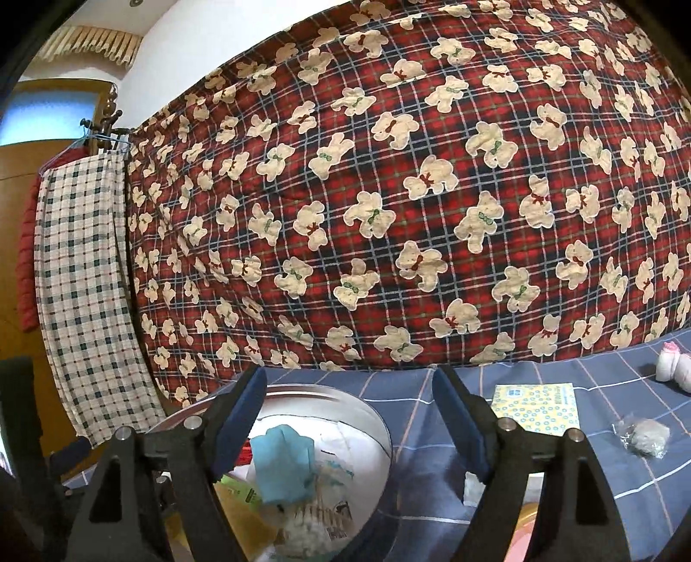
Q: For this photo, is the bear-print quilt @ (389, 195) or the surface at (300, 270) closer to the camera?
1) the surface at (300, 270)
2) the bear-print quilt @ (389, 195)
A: 2
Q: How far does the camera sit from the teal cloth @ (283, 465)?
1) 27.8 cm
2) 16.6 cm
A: 2
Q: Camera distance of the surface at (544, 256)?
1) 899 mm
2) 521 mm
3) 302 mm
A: 3
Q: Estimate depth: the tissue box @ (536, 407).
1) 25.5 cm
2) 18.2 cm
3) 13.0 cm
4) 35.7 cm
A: 2
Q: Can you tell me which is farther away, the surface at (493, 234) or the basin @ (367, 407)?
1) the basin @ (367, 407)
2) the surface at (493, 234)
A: 2
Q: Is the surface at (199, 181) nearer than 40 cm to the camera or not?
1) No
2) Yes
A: 1
